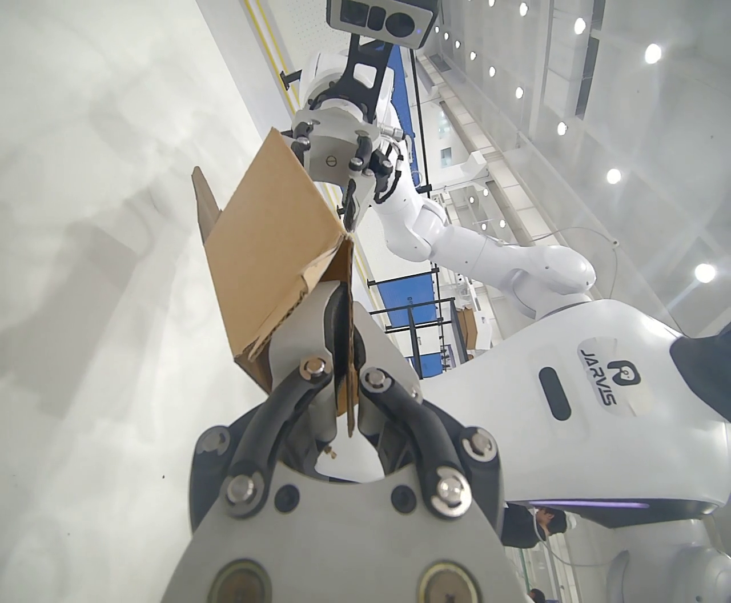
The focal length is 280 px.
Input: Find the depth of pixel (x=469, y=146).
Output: 5.65 metres
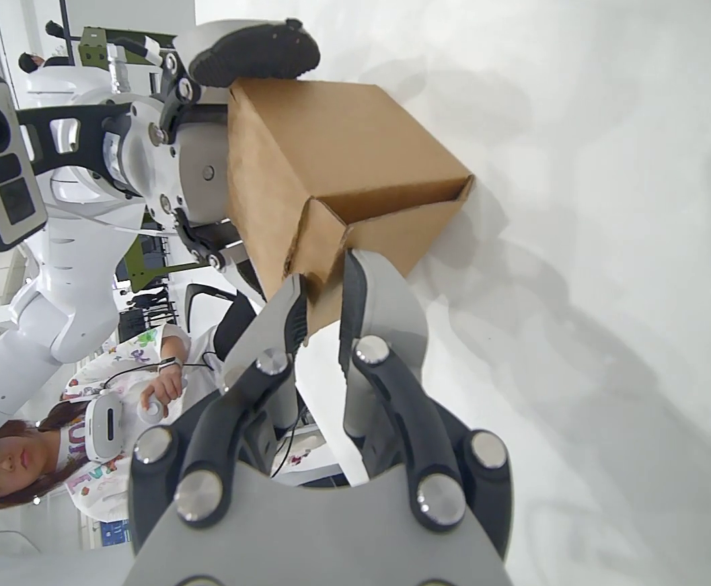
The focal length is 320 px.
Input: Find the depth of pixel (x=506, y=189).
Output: 0.13 metres
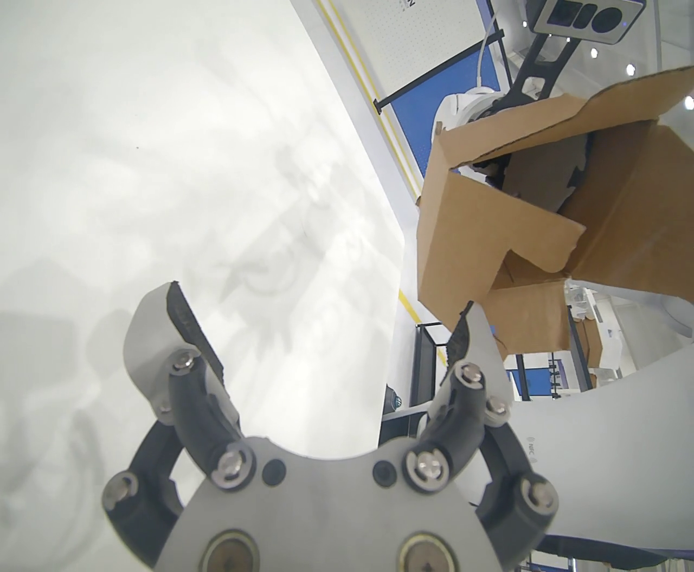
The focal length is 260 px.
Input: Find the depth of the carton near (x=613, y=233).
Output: 0.11 metres
